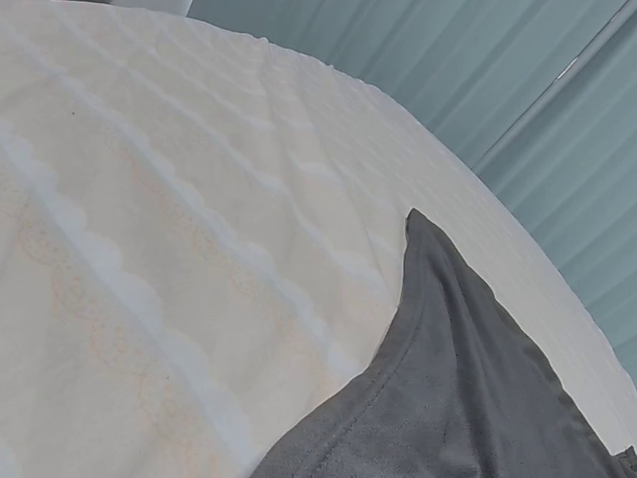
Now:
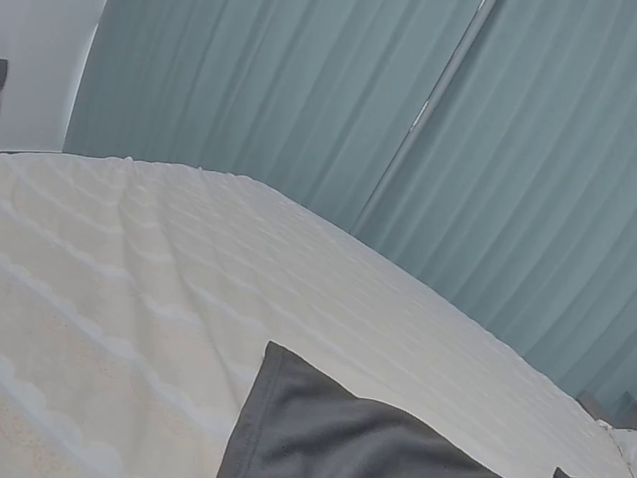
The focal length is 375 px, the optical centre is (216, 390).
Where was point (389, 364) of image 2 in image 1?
[498, 287]
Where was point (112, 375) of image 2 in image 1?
[263, 198]
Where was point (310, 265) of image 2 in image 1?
[434, 180]
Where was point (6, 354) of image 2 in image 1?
[167, 155]
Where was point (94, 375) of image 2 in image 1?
[247, 193]
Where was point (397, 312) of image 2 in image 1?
[508, 251]
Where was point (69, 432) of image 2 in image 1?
[227, 228]
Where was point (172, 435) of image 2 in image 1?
[316, 260]
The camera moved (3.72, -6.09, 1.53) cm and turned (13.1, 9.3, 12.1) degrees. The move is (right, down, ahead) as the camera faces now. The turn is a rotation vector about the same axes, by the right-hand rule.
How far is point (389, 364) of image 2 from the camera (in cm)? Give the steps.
Match in image 1: (498, 287)
Lens distortion: too large to triangulate
Depth by eye ≈ 44.6 cm
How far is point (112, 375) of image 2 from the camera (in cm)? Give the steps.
Match in image 1: (263, 198)
Lens distortion: too large to triangulate
Depth by eye ≈ 23.6 cm
